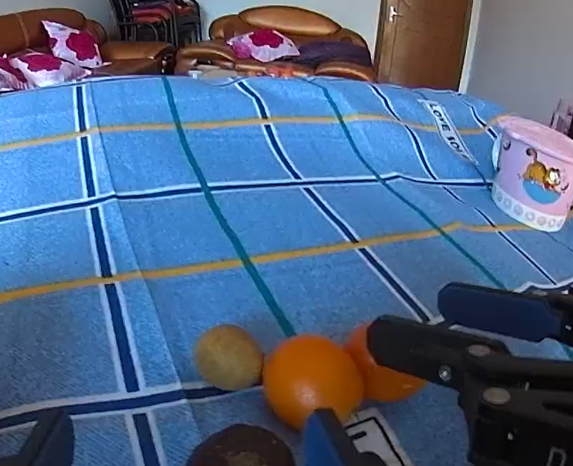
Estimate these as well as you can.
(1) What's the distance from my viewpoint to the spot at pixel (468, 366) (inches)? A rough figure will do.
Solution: 4 in
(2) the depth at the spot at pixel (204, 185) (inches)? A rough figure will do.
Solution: 12 in
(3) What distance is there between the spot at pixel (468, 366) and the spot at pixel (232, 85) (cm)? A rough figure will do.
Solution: 35 cm
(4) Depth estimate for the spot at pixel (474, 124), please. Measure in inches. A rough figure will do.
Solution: 20 in
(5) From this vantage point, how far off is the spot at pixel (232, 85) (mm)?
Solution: 403 mm
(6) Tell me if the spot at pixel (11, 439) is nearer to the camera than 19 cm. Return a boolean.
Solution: True
